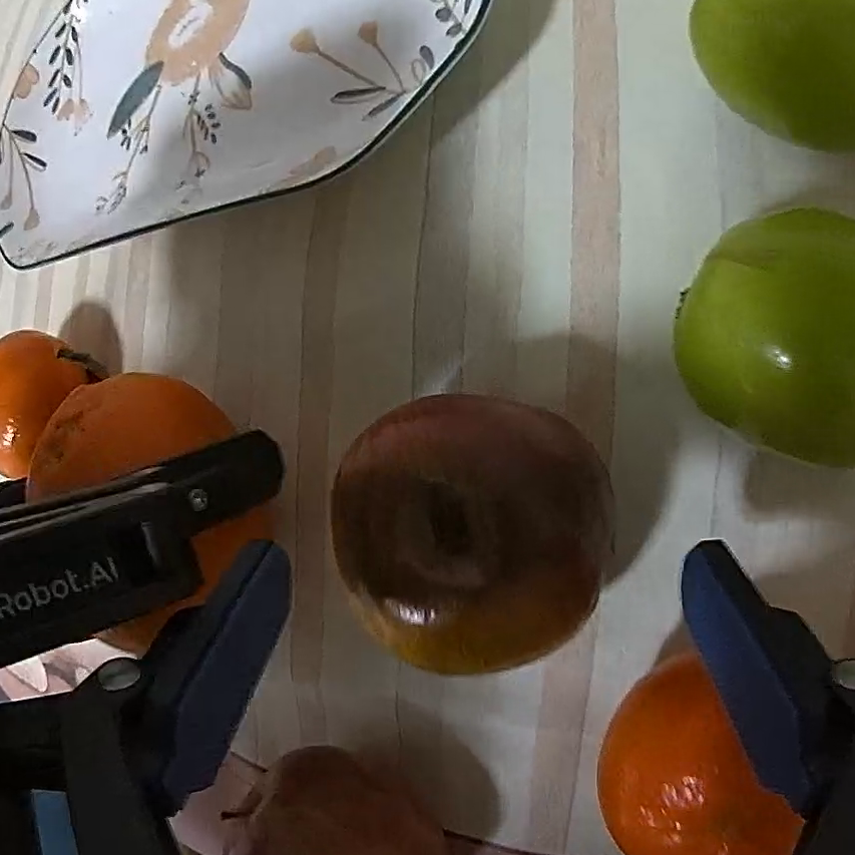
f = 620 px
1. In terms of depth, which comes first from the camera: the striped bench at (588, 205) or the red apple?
the red apple
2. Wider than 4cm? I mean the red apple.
yes
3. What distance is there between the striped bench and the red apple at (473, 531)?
9.2cm
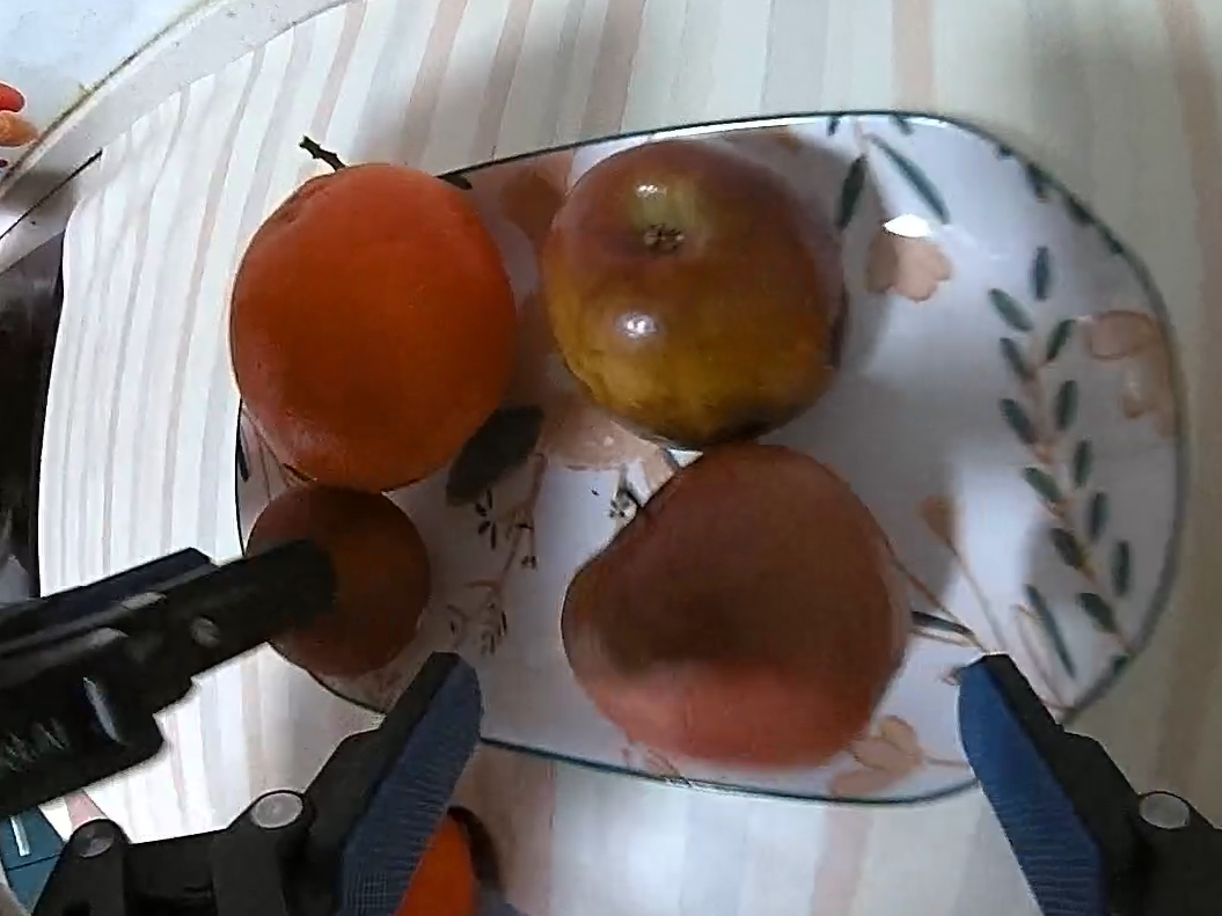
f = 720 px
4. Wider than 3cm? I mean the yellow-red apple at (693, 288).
yes
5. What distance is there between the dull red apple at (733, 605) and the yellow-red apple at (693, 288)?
5.5cm
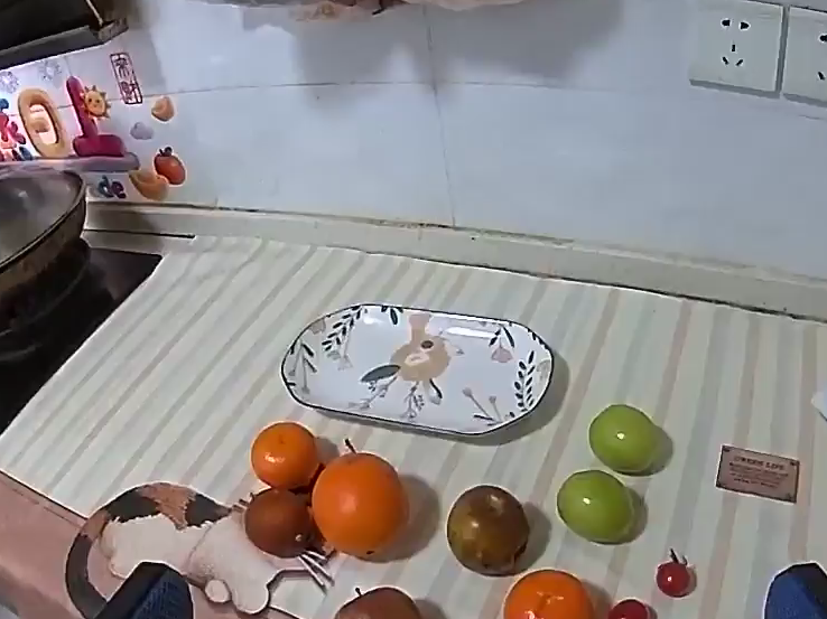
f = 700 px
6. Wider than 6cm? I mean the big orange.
yes
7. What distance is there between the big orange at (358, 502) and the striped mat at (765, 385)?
41.0cm
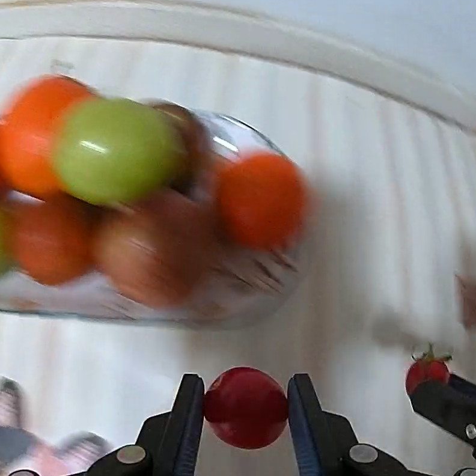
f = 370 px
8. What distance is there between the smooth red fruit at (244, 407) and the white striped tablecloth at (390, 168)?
29.4cm
